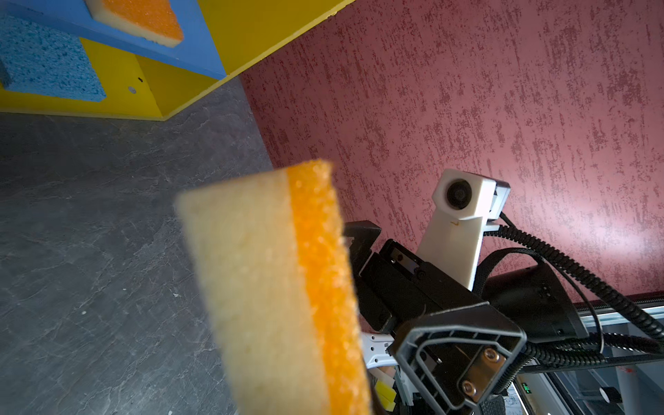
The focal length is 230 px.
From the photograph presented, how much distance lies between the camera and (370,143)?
64.0 cm

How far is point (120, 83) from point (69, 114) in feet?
0.261

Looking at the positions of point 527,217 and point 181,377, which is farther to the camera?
point 527,217

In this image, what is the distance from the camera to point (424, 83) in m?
0.575

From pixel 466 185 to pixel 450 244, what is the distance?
0.045 meters

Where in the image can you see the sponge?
(280, 287)

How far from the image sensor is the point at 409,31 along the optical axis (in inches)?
21.94

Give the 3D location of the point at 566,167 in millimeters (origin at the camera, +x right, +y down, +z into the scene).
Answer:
(554, -84, 544)

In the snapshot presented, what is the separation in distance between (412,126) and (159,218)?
57.1cm

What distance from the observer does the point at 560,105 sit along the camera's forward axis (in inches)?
20.47

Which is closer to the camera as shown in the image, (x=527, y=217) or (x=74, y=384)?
(x=74, y=384)

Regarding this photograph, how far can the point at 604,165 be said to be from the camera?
0.524 metres

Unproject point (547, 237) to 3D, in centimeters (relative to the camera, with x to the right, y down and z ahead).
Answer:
(55.1, 7.5, 58.8)

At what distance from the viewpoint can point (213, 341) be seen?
1.156 feet

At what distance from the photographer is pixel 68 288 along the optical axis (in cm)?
23.1

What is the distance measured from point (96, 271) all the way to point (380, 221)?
59.0 cm

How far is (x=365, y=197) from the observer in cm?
68.0

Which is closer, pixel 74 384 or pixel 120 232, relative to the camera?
pixel 74 384
